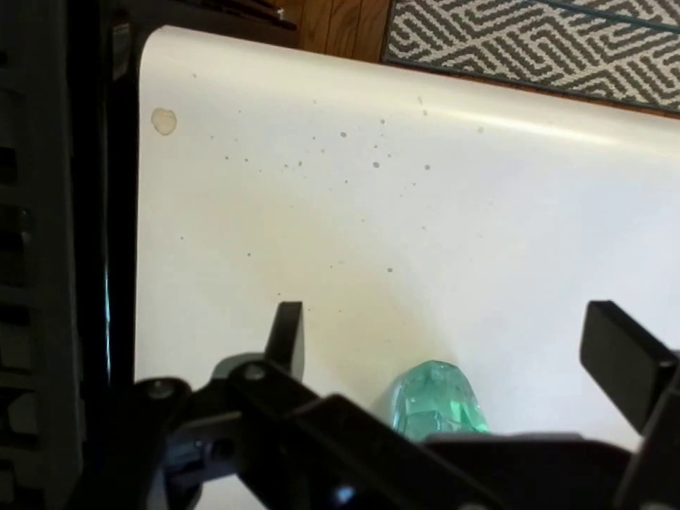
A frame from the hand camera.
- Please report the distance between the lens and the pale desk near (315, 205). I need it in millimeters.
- 269 millimeters.
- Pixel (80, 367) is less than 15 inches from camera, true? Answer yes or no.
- Yes.
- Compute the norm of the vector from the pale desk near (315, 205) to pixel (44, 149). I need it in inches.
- 5.0 inches.
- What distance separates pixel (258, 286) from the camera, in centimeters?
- 28.6 centimeters.
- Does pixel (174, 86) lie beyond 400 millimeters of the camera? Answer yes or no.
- No.
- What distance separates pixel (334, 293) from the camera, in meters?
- 0.287 meters.
